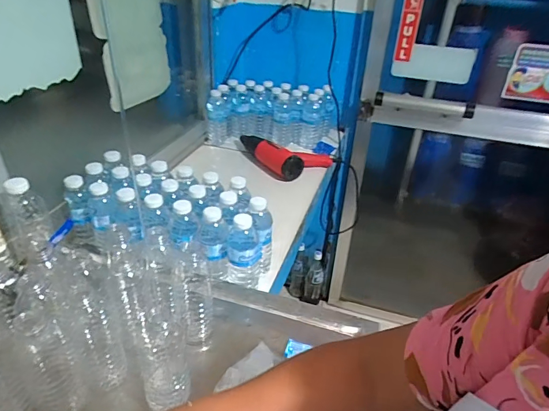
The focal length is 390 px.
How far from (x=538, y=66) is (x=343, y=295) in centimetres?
123.8

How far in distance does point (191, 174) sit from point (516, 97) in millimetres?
994

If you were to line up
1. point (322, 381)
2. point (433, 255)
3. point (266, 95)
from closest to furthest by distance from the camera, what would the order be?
point (322, 381) < point (266, 95) < point (433, 255)

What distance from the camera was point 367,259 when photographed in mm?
1969

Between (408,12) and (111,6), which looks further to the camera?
(408,12)

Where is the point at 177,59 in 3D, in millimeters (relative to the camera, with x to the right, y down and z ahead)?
(-310, -469, 1255)

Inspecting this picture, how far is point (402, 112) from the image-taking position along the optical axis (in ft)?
4.071

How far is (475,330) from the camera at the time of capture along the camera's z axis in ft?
0.936

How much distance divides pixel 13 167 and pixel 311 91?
856mm

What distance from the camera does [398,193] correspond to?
2388 millimetres

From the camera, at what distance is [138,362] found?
57.4cm

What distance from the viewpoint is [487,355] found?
274 mm

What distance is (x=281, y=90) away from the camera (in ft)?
4.005

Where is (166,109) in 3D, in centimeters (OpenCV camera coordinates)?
(-35.0, -31.4, 127.2)

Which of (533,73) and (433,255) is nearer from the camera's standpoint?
(533,73)

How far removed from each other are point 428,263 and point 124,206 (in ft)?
5.491

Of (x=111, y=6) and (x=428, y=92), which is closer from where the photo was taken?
(x=111, y=6)

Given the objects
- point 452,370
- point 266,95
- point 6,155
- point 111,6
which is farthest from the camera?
point 266,95

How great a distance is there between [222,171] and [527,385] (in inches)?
42.74

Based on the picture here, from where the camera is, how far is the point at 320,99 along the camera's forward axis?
1264 mm

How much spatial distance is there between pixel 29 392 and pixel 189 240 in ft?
1.026

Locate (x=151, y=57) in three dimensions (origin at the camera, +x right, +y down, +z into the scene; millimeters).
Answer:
(-301, -363, 961)

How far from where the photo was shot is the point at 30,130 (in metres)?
0.990
